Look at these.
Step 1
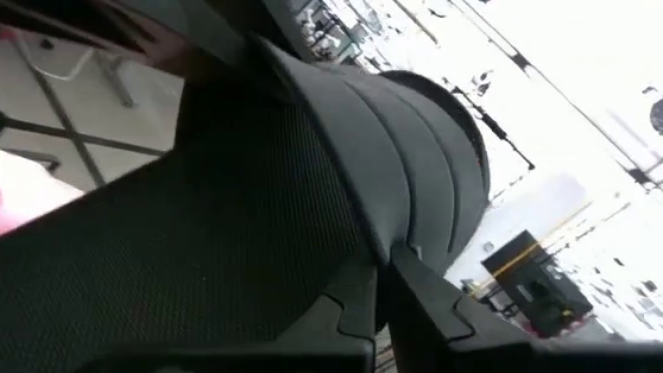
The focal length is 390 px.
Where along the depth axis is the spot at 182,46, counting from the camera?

0.09 meters.

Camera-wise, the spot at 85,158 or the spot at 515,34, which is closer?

The spot at 85,158.

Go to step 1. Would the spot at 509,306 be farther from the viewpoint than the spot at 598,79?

No.

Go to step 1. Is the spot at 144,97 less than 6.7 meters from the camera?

Yes.

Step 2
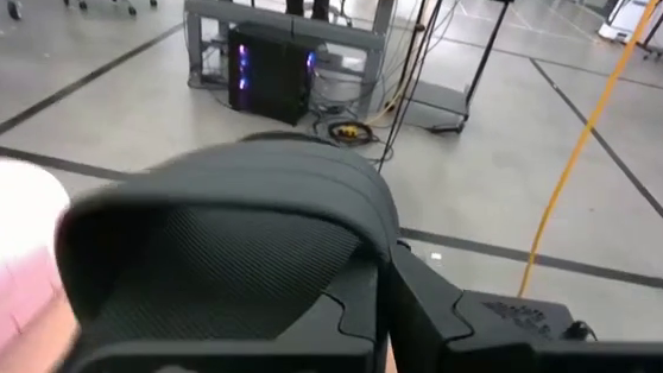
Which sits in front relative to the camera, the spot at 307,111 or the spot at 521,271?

The spot at 521,271.

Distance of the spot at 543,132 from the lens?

2.89 meters.

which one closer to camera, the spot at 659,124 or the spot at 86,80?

The spot at 86,80.

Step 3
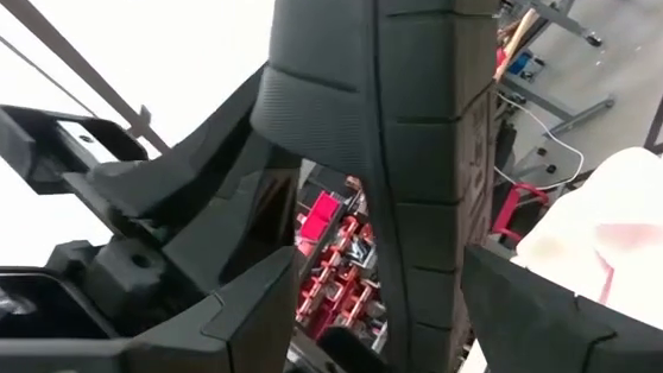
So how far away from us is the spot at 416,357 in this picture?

0.15 meters.

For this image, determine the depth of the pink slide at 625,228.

0.25 meters.

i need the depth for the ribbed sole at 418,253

0.12 meters.

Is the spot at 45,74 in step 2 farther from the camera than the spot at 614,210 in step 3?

Yes.

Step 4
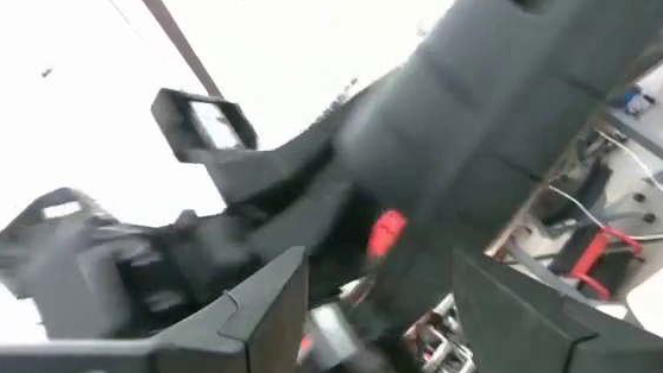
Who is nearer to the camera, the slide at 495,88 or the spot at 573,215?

The slide at 495,88.

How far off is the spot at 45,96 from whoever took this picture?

2.09 meters.

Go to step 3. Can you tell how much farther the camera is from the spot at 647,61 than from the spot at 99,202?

2.23 meters.

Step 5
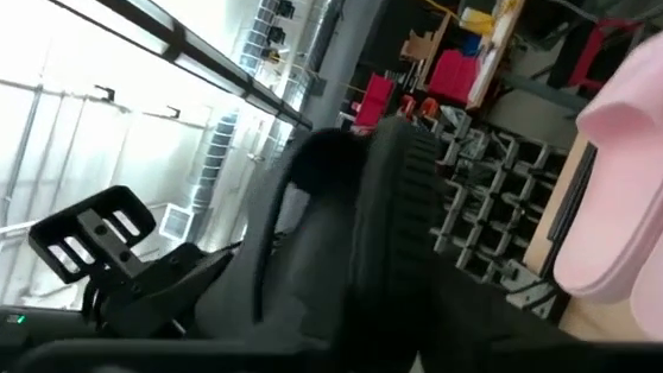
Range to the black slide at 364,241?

0.08 meters.

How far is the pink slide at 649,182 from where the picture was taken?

0.25 meters.

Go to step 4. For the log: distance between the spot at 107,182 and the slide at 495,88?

3.17 meters.

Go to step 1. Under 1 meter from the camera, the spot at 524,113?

No.

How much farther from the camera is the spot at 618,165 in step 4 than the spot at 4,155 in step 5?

0.64 meters.

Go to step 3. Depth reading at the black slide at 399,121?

0.10 meters.

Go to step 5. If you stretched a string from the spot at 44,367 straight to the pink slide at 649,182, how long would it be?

0.32 meters.

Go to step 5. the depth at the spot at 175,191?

4.02 meters.

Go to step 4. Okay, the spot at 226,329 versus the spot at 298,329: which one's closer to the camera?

The spot at 226,329.

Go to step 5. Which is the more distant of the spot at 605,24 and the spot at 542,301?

The spot at 605,24.

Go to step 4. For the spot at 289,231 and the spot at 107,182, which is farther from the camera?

The spot at 107,182.

